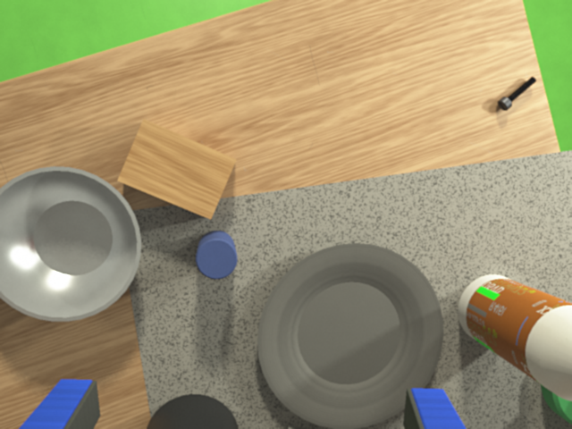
Between the cylinder at column 216, row 255 and the plate at column 349, row 335, the one that lies farther from the camera is the plate.
Between the bolt at column 508, row 100 and the bottle at column 522, row 329, the one that lies farther from the camera is the bolt.
Between the block at column 176, row 169 and the spot at column 563, row 376, the one that lies farther from the camera is the block at column 176, row 169.
The depth of the bowl at column 65, row 244 is 40.6cm.
